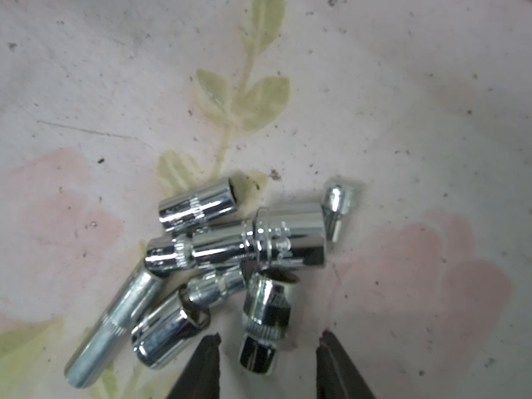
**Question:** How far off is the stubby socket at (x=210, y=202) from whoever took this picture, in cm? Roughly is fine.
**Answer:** Approximately 10 centimetres

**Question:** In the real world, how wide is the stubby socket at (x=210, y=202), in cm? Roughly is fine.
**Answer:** Approximately 1 centimetre

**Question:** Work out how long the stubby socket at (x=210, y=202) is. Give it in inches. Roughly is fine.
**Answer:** Approximately 1 inch

